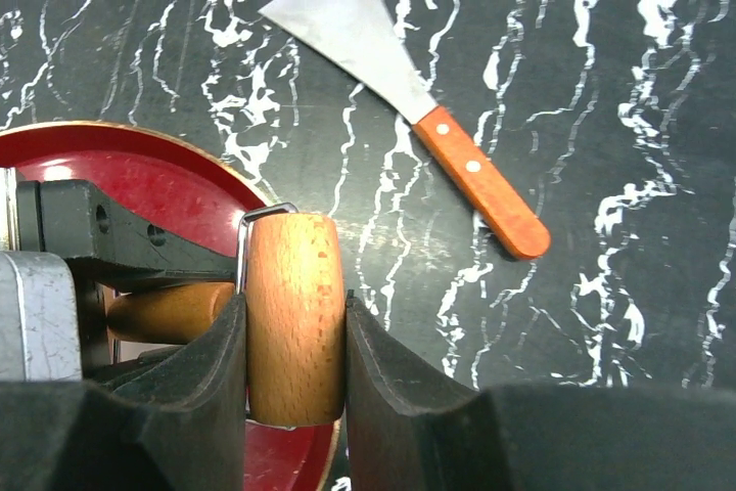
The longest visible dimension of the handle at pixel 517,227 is 0.11 m.
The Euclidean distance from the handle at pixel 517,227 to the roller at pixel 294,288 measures 0.21 m.
